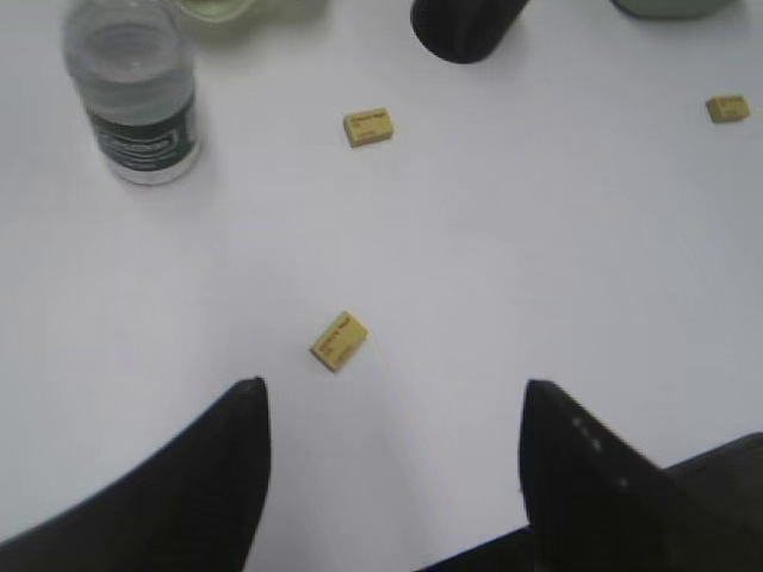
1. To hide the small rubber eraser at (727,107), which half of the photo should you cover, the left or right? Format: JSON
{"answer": "right"}
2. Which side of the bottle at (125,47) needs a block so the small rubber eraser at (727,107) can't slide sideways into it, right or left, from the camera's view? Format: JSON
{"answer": "right"}
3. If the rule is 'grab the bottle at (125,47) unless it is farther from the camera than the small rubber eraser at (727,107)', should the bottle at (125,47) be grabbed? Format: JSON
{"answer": "yes"}
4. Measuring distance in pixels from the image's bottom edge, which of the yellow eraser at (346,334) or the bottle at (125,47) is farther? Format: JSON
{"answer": "the bottle"}
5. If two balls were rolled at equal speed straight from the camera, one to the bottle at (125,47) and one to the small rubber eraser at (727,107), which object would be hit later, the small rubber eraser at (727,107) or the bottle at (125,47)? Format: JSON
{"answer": "the small rubber eraser"}
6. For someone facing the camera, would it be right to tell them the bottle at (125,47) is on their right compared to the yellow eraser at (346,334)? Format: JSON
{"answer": "yes"}
